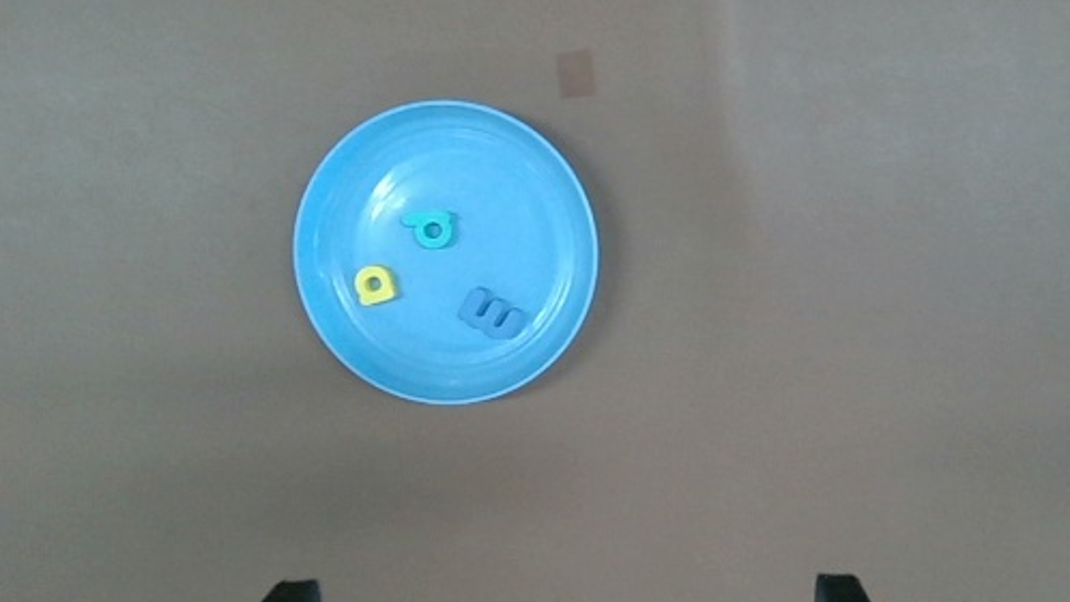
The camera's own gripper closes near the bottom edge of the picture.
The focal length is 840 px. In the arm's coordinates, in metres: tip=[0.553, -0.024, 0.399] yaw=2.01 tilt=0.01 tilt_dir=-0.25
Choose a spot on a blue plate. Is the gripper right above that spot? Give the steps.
Blue plate: at (510, 170)
Spot straight below the gripper: (615, 312)
Offset right in the picture ≈ -0.067 m
Offset up in the picture ≈ 0.097 m
Picture right, in the arm's axes = (cos(yaw), sin(yaw)) = (cos(2.01), sin(2.01)) = (-0.425, 0.905)
Picture up, in the arm's axes = (-sin(yaw), cos(yaw)) = (-0.905, -0.425)
Move = offset right × picture right + offset up × picture up = -0.067 × (-0.425, 0.905) + 0.097 × (-0.905, -0.425) = (-0.059, -0.102) m
New position = tip + move = (0.553, -0.024) + (-0.059, -0.102) = (0.494, -0.126) m
Length of the move = √((-0.059)² + (-0.102)²) = 0.118 m
Lined up (within 0.02 m)? 0.118 ≥ 0.02, so no
